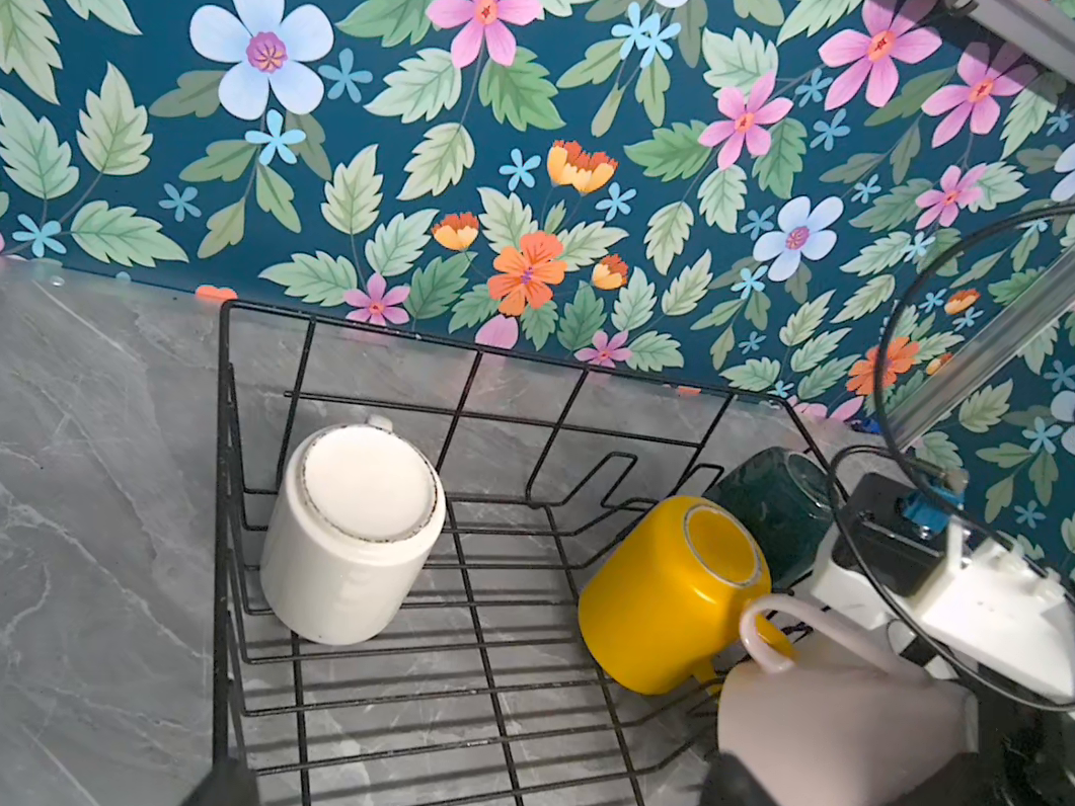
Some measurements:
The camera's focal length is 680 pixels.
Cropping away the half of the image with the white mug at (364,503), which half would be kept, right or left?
Right.
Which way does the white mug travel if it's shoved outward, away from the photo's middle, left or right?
Left.
